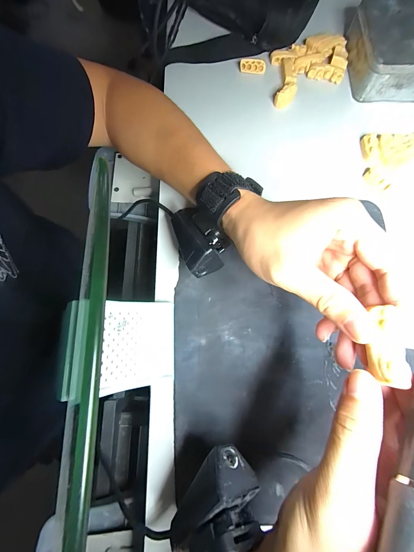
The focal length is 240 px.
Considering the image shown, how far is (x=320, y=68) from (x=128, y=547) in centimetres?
61.3

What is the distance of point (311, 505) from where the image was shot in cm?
12.3

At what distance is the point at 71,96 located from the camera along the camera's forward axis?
0.802ft

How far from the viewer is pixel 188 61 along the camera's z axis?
333 millimetres

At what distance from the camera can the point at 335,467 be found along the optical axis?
121mm

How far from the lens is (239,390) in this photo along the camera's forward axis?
0.245 m

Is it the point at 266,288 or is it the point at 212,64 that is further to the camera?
the point at 212,64

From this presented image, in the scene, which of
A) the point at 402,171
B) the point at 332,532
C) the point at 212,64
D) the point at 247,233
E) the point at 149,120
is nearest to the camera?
the point at 332,532

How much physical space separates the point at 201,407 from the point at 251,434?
0.051m

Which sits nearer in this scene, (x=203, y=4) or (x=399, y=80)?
(x=399, y=80)

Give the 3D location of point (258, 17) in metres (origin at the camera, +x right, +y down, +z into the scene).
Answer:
(0.071, -0.356, 0.298)

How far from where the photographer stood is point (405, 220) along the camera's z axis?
26.7 cm

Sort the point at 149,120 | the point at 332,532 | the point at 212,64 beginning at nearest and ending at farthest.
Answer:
the point at 332,532 → the point at 149,120 → the point at 212,64

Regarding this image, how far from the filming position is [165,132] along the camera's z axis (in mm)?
227

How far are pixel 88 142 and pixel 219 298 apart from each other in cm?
24.8

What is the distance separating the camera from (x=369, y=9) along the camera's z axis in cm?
27.7

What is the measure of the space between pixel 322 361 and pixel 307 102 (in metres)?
0.345

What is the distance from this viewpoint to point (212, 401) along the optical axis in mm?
245

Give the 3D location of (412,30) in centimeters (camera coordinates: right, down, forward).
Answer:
(25.6, -30.6, 26.7)

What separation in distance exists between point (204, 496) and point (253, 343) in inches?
4.82

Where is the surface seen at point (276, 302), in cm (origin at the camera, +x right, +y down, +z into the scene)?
(7.6, 2.6, 26.0)

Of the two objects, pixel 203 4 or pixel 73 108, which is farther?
pixel 203 4

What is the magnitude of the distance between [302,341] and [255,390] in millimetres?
67
